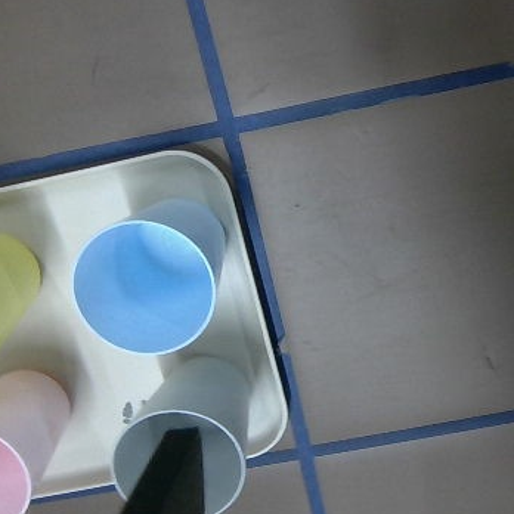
The off-center distance of the blue cup from the gripper centerline is 0.143 m left.
For the fingertips to be even with the blue cup, the arm must advance 0.265 m.
